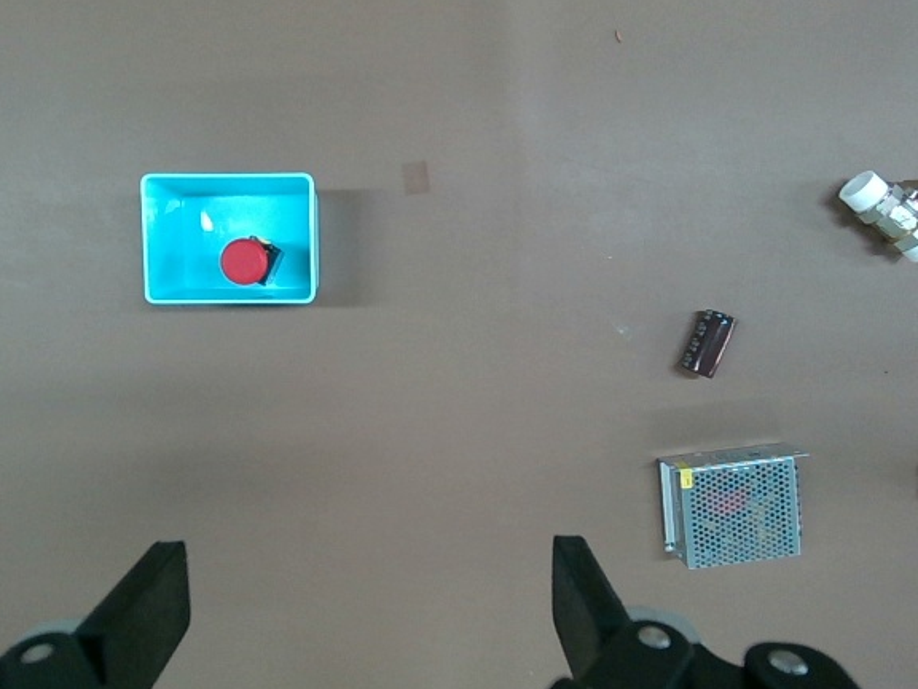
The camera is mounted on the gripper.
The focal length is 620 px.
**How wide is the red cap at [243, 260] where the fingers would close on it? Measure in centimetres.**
Around 4.0 centimetres.

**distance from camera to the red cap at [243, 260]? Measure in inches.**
Around 20.3 inches.

